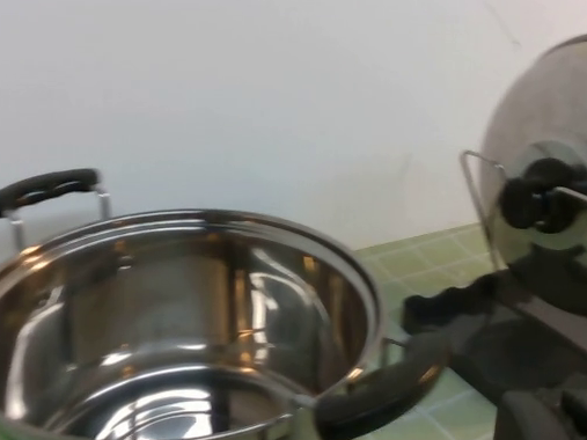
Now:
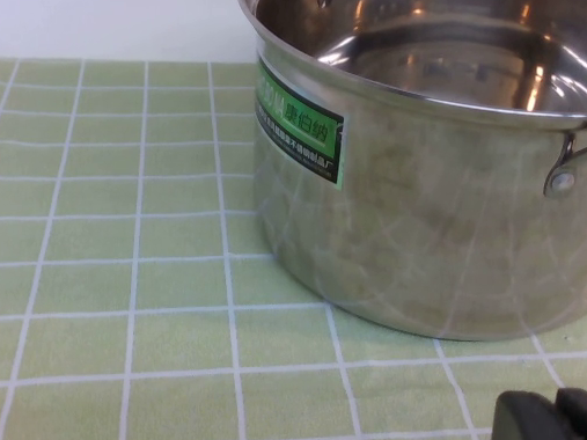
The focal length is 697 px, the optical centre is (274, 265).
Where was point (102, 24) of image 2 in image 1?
out of view
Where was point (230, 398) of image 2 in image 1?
out of view
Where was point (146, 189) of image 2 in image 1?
out of view
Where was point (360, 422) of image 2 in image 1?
out of view
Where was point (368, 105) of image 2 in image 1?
out of view
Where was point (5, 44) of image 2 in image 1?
out of view
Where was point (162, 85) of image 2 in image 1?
out of view
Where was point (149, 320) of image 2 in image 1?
out of view
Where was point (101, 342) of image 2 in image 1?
out of view
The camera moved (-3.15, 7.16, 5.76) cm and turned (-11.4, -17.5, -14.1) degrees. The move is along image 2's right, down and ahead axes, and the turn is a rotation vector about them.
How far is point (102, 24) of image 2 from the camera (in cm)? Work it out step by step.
Match in image 1: out of view, so can't triangulate
Estimated depth: about 57.8 cm
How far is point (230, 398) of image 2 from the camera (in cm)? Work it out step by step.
Match in image 1: out of view, so can't triangulate
Estimated depth: about 31.7 cm
